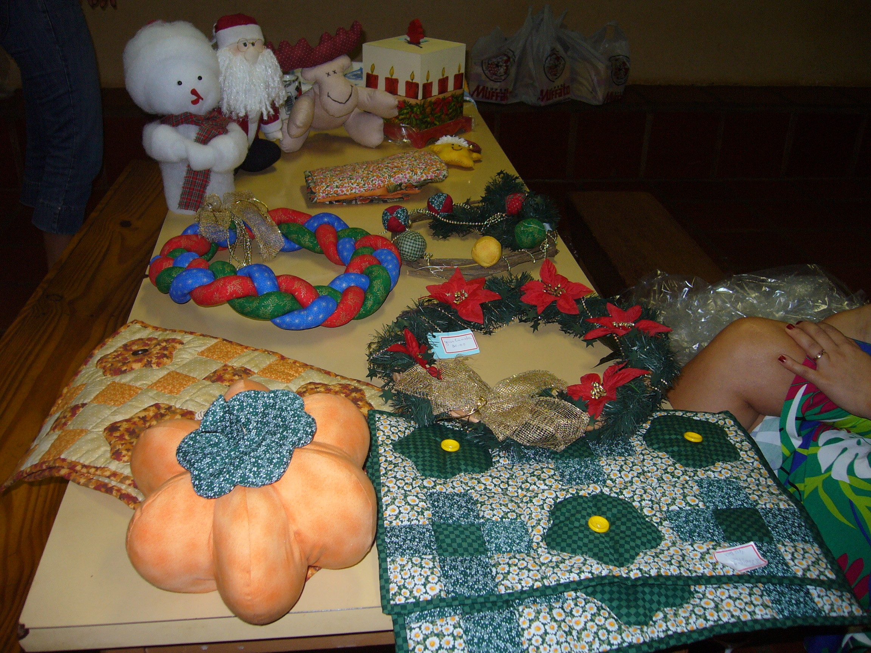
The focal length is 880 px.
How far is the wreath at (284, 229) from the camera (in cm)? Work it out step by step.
Edges: (171, 237), (391, 290)
Actual size ~ 36.7 cm
Size in the image = sqrt((391 - 171)**2 + (290 - 237)**2) = 226 px
Depth = focal length * actual size / size in the image = 880 * 36.7 / 226 = 142.9 cm
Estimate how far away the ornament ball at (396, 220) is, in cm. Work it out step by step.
Edges: (381, 218), (409, 219)
Actual size ~ 5.0 cm
Size in the image = sqrt((409 - 381)**2 + (219 - 218)**2) = 28 px
Depth = focal length * actual size / size in the image = 880 * 5.0 / 28 = 157.1 cm
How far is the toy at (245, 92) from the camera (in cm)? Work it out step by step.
Edges: (244, 14), (257, 171)
Actual size ~ 35.1 cm
Size in the image = sqrt((257 - 244)**2 + (171 - 14)**2) = 158 px
Depth = focal length * actual size / size in the image = 880 * 35.1 / 158 = 195.5 cm
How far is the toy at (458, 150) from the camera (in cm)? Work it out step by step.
Edges: (429, 145), (479, 161)
Actual size ~ 12.3 cm
Size in the image = sqrt((479 - 429)**2 + (161 - 145)**2) = 52 px
Depth = focal length * actual size / size in the image = 880 * 12.3 / 52 = 208.2 cm
